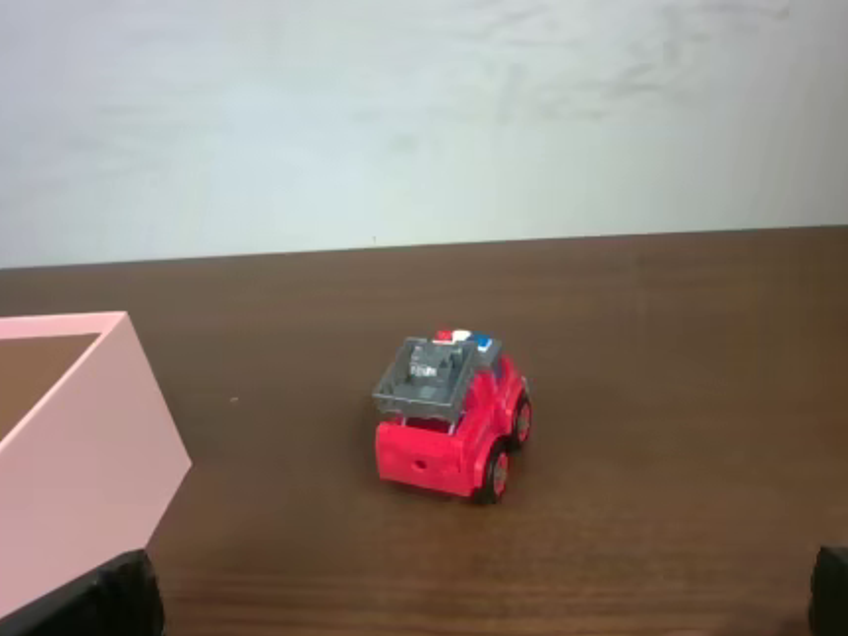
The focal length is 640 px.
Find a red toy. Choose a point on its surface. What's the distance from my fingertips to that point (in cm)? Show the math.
Where the fingertips would meet: pixel (467, 586), depth ~ 9.5 cm
Red toy: pixel (449, 394), depth ~ 30.0 cm
Forward = object depth - fingertip depth = 30.0 - 9.5 = 20.5 cm
Right of the fingertips ~ -0.9 cm
Down from the fingertips ~ -1.5 cm
Total distance = sqrt(forward**2 + right**2 + down**2) = sqrt(20.5**2 + (-0.9)**2 + (-1.5)**2) = 20.6 cm
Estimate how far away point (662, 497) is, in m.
0.328
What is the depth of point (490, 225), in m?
0.611
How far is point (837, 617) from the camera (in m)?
0.088
